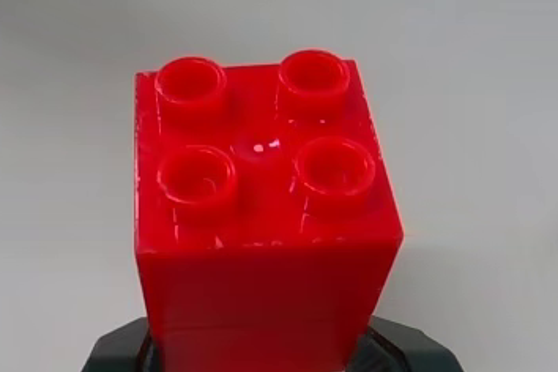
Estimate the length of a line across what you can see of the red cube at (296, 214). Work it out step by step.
Actual size: about 3.2 cm
Edge pixels: (136, 223), (396, 209)
Size in pixels = sqrt((396 - 136)^2 + (223 - 209)^2) = 260 px
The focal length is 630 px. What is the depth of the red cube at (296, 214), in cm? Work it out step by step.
Depth = focal length * actual size / size in pixels = 630 * 3.2 / 260 = 7.8 cm
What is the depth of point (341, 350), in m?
0.09
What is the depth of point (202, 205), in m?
0.07
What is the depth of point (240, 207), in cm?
7.8
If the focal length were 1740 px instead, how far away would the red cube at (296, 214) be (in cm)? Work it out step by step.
Depth = focal length * actual size / size in pixels = 1740 * 3.2 / 260 = 21.4 cm
